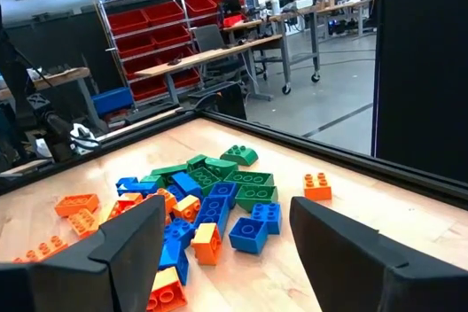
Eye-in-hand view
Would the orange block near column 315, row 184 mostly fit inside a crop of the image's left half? No
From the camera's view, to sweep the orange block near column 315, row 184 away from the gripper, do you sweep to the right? Yes
